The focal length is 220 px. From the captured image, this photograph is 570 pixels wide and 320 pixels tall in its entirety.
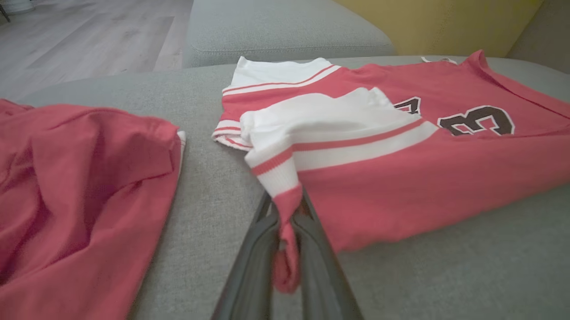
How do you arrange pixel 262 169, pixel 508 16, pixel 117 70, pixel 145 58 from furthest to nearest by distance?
pixel 145 58 > pixel 117 70 > pixel 508 16 > pixel 262 169

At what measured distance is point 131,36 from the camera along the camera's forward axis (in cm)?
145.8

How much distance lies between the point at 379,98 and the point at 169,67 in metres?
1.281

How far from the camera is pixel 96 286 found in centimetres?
10.1

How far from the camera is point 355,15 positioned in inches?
26.99

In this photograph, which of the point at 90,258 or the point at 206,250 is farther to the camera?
the point at 206,250

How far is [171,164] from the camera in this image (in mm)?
159

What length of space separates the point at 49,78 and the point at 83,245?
1.525 metres

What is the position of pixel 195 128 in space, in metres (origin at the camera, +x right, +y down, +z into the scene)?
(-0.086, -0.040, 0.209)

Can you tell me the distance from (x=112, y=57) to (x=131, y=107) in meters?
1.400

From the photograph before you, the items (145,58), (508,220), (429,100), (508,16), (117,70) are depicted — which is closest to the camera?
(508,220)

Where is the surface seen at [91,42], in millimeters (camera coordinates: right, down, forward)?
(-1281, -845, 1369)

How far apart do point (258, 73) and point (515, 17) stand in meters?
0.693

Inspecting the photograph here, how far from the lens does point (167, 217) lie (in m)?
0.148

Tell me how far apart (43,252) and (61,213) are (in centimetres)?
2.0

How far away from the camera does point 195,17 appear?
2.009 ft

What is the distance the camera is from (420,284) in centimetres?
12.9

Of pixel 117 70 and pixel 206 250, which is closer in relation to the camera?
pixel 206 250

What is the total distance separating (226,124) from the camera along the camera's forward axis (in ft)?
0.674

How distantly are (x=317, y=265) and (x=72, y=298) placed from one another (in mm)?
116

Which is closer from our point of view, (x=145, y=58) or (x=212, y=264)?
(x=212, y=264)

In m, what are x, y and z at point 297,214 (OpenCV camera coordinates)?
(0.005, 0.017, 0.083)

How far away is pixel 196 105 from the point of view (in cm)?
23.8
